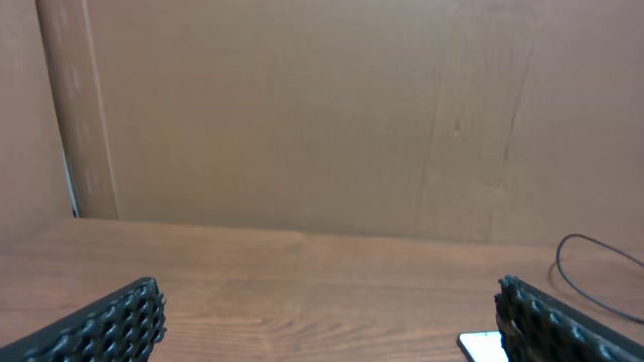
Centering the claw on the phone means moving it 189 millimetres right and 276 millimetres down.
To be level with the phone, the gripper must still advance 195 millimetres.
